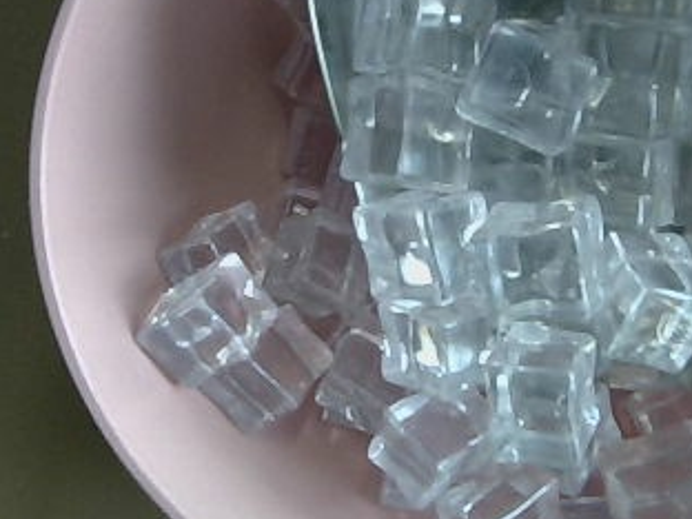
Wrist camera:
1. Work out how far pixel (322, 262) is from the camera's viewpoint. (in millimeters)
Around 255 mm
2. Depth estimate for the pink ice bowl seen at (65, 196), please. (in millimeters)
Around 232 mm
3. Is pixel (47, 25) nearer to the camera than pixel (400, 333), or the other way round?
Pixel (400, 333)
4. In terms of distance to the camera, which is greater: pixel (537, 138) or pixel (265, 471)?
Pixel (265, 471)
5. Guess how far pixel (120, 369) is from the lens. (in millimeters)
Around 240 mm
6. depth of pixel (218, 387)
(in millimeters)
Around 258 mm
